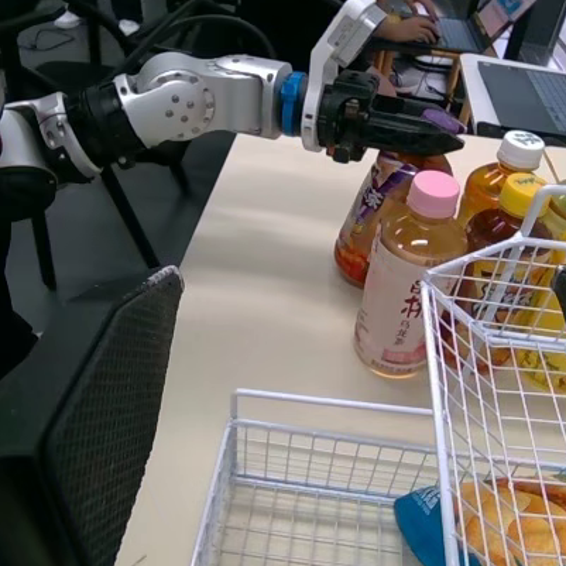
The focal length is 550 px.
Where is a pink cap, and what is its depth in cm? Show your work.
Location: (432, 196)
Opposite edges: (410, 189), (456, 200)
Apparent size = √((456 - 410)² + (200 - 189)²) = 47 px
Real size ≈ 2.9 cm
Depth = focal length × real size / apparent size = 550 × 2.9 / 47 = 33.9 cm
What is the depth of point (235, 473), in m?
0.35
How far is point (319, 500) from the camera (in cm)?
34.3
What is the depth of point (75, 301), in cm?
7.7
